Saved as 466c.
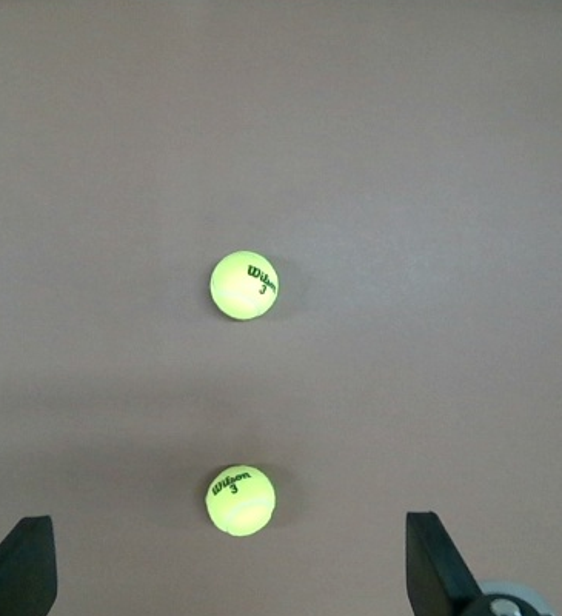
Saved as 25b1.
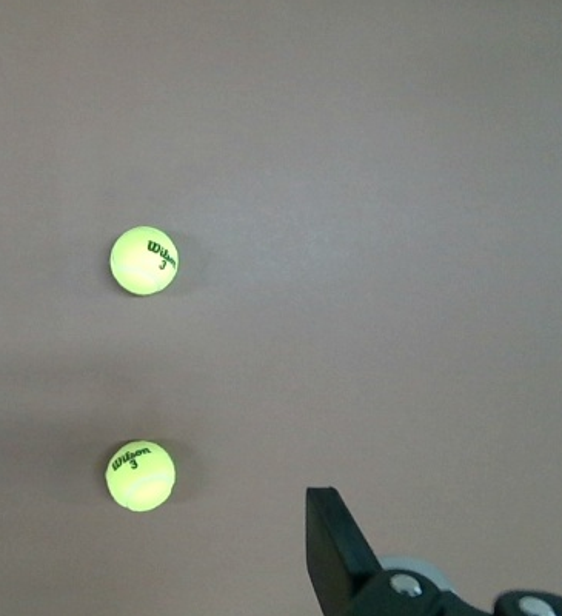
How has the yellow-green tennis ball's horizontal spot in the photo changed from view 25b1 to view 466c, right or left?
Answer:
Right.
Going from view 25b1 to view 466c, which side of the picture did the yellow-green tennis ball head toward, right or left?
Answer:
Right.
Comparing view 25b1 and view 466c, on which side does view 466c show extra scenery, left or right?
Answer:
Left.
